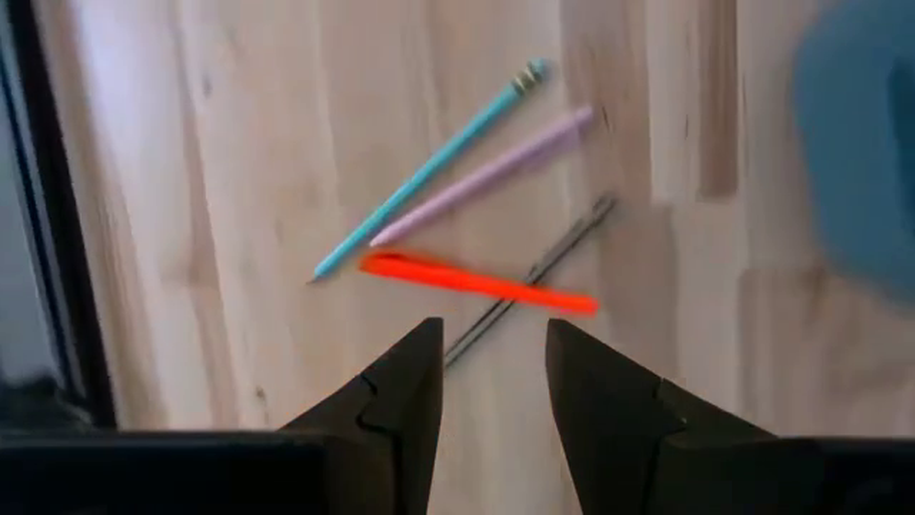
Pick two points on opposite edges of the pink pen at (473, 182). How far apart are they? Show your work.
Actual size ≈ 14.7 cm
Edge pixels: (370, 244), (593, 112)
Apparent size = √((593 − 370)² + (244 − 112)²) = 259 px
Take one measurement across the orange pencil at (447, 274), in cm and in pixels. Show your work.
Actual size ≈ 14.1 cm
Edge pixels: (363, 258), (597, 304)
Apparent size = √((597 − 363)² + (304 − 258)²) = 238 px
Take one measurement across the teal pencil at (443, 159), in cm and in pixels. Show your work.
Actual size ≈ 18.3 cm
Edge pixels: (319, 278), (545, 62)
Apparent size = √((545 − 319)² + (278 − 62)²) = 313 px
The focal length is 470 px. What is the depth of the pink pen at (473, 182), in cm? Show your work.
Distance = focal length × actual size ÷ apparent size = 470 × 14.7 ÷ 259 = 26.7 cm
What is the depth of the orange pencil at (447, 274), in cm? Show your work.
Distance = focal length × actual size ÷ apparent size = 470 × 14.1 ÷ 238 = 27.8 cm
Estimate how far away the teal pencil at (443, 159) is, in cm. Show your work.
Distance = focal length × actual size ÷ apparent size = 470 × 18.3 ÷ 313 = 27.5 cm
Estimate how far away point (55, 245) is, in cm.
30.1
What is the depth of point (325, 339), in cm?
29.5
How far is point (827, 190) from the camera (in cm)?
24.0
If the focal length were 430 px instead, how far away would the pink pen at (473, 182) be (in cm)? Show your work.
Distance = focal length × actual size ÷ apparent size = 430 × 14.7 ÷ 259 = 24.4 cm
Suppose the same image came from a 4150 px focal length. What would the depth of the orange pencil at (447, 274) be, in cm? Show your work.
Distance = focal length × actual size ÷ apparent size = 4150 × 14.1 ÷ 238 = 245.9 cm
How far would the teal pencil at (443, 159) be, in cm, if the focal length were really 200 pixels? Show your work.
Distance = focal length × actual size ÷ apparent size = 200 × 18.3 ÷ 313 = 11.7 cm
